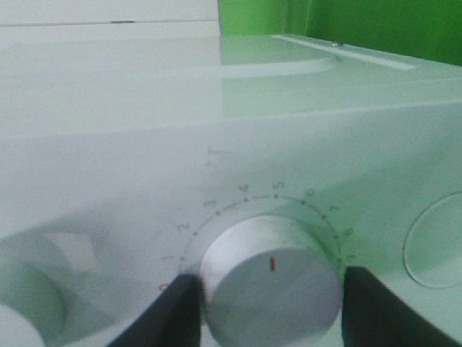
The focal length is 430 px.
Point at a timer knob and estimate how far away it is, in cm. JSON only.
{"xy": [267, 273], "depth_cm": 10.8}
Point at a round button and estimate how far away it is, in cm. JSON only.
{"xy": [452, 240], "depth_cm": 13.6}
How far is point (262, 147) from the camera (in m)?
0.11
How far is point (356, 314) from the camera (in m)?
0.10
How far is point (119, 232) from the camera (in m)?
0.11
